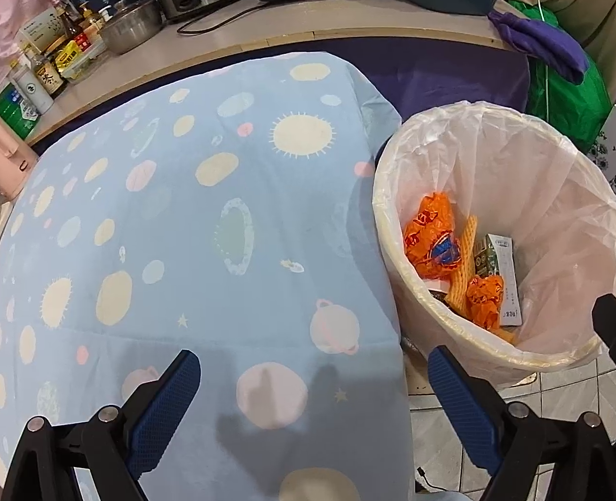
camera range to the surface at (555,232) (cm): 25.0
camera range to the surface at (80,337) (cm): 22.1
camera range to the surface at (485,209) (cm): 33.2
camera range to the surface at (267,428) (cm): 17.2
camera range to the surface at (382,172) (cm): 21.2
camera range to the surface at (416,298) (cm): 17.0
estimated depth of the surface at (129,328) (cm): 21.8
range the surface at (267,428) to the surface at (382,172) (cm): 19.8
